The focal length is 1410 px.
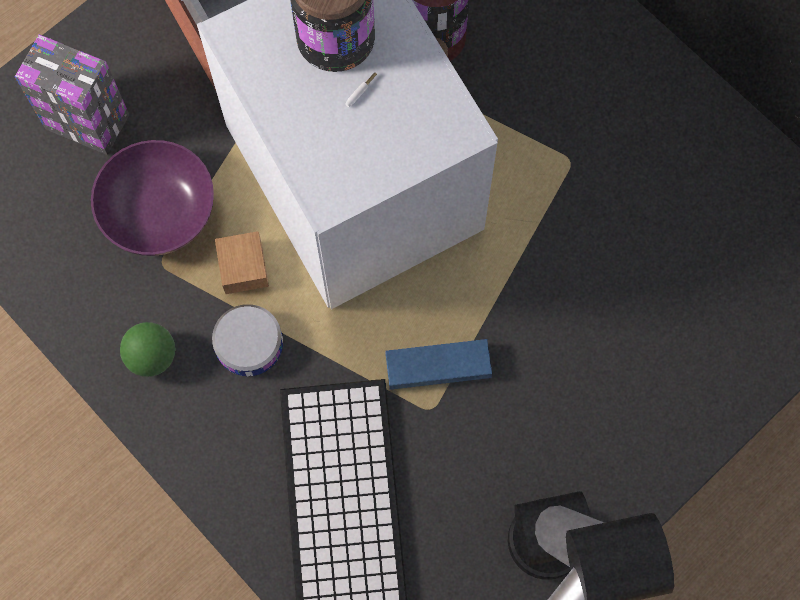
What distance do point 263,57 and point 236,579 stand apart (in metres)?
1.07

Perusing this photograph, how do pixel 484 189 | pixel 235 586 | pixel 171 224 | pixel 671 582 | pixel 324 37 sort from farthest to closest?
1. pixel 235 586
2. pixel 171 224
3. pixel 484 189
4. pixel 324 37
5. pixel 671 582

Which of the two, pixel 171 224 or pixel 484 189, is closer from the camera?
pixel 484 189

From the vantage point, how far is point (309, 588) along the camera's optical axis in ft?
5.43

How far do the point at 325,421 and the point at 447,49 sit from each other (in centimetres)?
49.4

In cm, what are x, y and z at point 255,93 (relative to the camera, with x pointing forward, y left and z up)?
(156.6, 16.0, 22.9)

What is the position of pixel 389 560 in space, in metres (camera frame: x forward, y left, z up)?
(1.666, 0.012, -0.307)

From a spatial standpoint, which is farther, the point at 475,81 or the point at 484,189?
the point at 475,81

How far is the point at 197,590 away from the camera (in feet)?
7.69

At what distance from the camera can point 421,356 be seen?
1734 mm

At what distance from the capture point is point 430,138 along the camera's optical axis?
5.081ft

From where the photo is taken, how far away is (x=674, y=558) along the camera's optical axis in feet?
7.73

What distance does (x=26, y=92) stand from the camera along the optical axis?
174.3 cm

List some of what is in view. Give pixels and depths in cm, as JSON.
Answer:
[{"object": "bowl", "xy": [152, 197], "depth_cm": 181.9}, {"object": "can", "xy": [247, 340], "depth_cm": 172.9}]

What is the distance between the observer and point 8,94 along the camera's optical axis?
186.9 centimetres

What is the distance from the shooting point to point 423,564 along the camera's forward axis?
168.2cm

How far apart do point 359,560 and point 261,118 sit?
530 millimetres

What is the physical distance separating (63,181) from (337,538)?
58.8 centimetres
